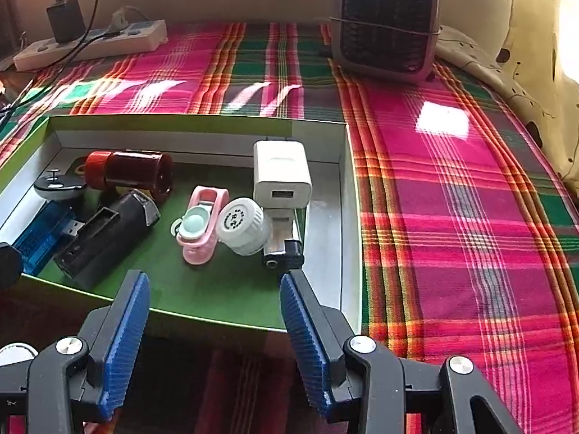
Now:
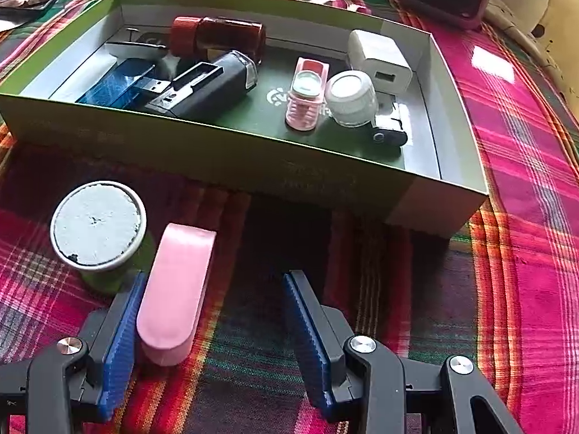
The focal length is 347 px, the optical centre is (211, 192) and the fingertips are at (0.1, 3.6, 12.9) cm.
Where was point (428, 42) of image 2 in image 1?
[344, 139]
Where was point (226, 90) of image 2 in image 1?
[127, 233]
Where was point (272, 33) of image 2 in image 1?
[186, 148]
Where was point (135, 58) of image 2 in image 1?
[56, 200]
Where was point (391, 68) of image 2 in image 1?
[288, 186]
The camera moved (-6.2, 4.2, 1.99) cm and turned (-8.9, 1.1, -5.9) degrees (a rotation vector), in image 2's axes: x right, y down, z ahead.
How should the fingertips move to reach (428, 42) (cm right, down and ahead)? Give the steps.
Match in image 1: (344, 139)
Lens distortion: too large to triangulate
Depth by eye ≈ 19.2 cm
Right of the camera ≈ 15.2 cm
Down from the camera ≈ -10.5 cm
From the fingertips = (right, down, depth) - fingertips = (15.2, -10.5, 19.2) - (0.1, 3.6, 12.9) = (15.1, -14.1, 6.3) cm
Between the fingers? no
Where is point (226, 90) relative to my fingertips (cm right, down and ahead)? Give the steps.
Match in image 1: (127, 233)
Lens distortion: small
With the camera's turn undone = (127, 233) rotated by (8.9, -1.1, 5.9) degrees = (119, 170)
Parallax in x = 119 - 226 = -107 px
Pixels from centre = 119 - 211 = -92 px
Depth = (focal length · move right - pixels from centre · move ahead) / parallax = (347 · (-6.2) - (-92) · 1.99) / (-107) = (-2151.4 - (-183.08)) / (-107) = -1968.32 / (-107) = 18.4 cm
Right of the camera ≈ 0.8 cm
Down from the camera ≈ -5.6 cm
From the fingertips = (right, down, depth) - fingertips = (0.8, -5.6, 18.4) - (0.1, 3.6, 12.9) = (0.7, -9.2, 5.5) cm
Between the fingers? no
